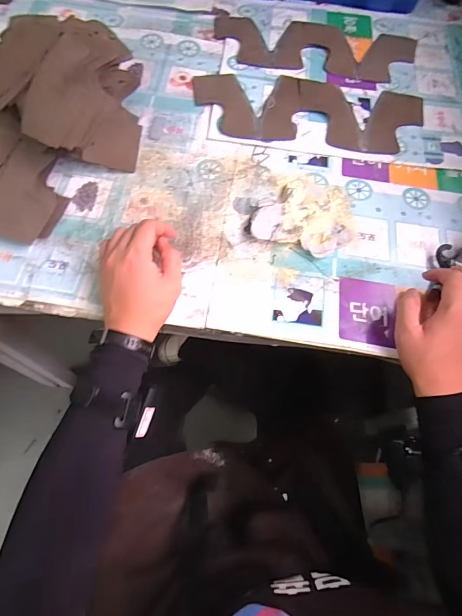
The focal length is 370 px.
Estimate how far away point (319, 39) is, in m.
0.65
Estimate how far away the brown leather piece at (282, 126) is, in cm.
59.3
